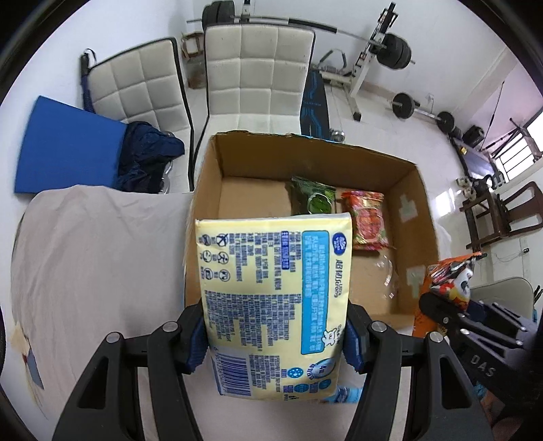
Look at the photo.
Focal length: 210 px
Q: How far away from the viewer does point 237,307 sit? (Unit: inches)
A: 3.1 inches
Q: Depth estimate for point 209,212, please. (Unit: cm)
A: 27.7 centimetres
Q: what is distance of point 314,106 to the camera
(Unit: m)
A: 1.222 metres
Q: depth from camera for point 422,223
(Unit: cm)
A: 27.5 centimetres
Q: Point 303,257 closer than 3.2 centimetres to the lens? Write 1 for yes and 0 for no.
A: 0
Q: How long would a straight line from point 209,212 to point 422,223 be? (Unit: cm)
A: 33.0 centimetres
